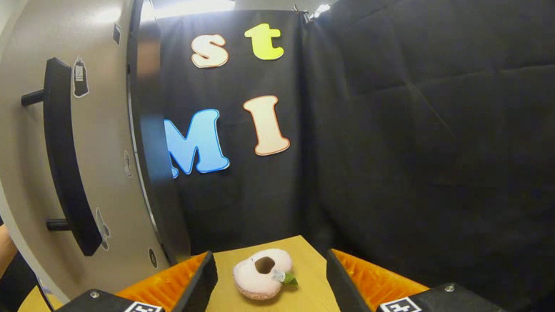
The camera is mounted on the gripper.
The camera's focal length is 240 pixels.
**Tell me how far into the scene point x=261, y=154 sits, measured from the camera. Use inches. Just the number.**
36.9

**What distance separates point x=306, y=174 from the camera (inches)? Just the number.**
38.4

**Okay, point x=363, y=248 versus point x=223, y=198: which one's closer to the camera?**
point x=363, y=248

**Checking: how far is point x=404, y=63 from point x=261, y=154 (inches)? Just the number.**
26.8

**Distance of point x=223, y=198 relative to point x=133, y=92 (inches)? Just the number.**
25.4

